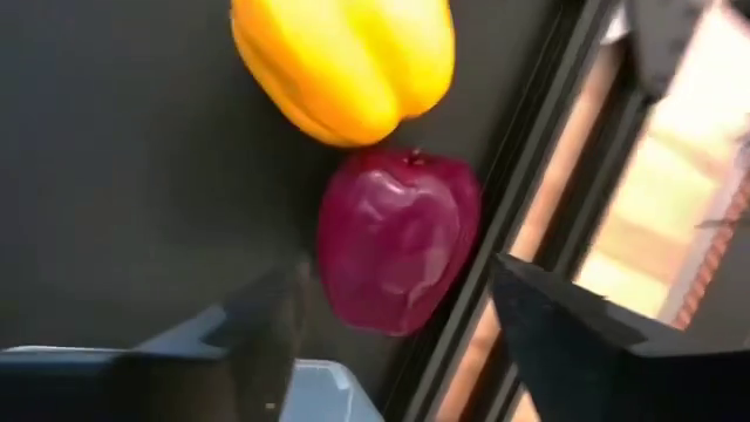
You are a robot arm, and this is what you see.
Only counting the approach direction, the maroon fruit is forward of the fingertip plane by 3.8 cm.
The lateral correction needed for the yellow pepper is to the left.
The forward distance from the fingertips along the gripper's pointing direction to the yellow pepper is 4.1 cm.
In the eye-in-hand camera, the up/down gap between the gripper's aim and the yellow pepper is 5.9 cm up.
